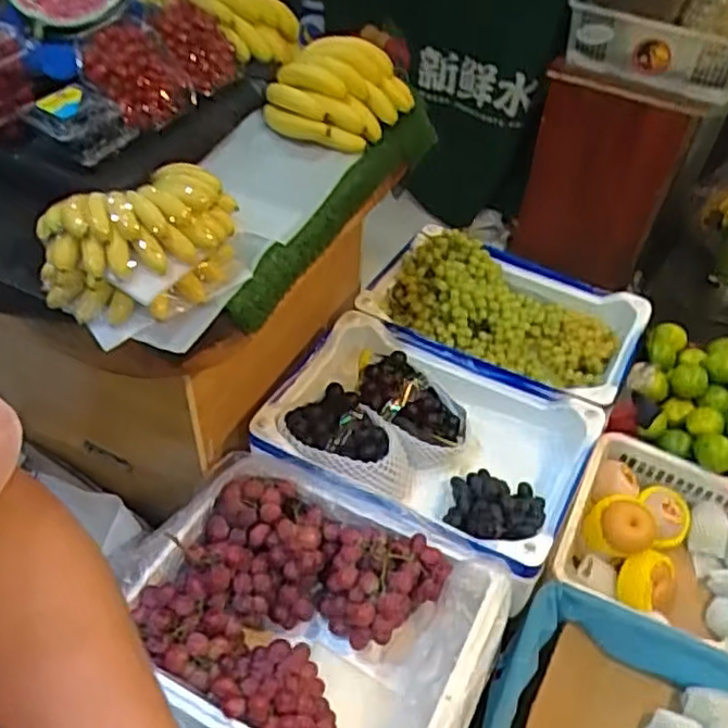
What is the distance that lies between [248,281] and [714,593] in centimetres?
102.7

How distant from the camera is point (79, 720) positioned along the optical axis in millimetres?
367

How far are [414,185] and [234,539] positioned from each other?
1.481 metres

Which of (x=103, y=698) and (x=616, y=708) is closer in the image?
(x=103, y=698)

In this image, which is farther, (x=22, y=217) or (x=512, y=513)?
(x=512, y=513)

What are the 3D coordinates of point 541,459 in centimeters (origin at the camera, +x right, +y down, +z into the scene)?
(33.1, 17.7, 135.3)

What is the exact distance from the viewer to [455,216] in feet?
7.814

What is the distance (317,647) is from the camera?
1.128 meters

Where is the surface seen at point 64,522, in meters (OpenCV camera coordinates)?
(-0.170, 0.090, 0.413)

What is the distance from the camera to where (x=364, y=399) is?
1324 mm

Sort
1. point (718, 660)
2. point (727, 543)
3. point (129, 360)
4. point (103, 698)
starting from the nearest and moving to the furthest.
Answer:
point (103, 698) < point (129, 360) < point (718, 660) < point (727, 543)

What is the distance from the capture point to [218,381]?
56.52 inches

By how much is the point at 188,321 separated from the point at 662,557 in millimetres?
977

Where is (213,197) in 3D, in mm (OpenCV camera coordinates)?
(-183, -203, 884)

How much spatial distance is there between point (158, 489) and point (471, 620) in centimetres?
66.4

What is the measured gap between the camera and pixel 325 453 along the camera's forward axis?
4.087ft

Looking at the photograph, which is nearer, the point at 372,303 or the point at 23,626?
the point at 23,626

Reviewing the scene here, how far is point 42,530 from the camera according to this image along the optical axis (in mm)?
402

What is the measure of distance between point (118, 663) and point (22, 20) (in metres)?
0.970

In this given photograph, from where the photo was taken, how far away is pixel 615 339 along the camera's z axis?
1499 mm

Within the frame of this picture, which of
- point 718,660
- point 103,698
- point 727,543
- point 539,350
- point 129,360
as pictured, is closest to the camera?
point 103,698

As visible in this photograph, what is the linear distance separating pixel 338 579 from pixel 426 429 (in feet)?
1.046

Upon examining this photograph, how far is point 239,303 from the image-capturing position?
939mm
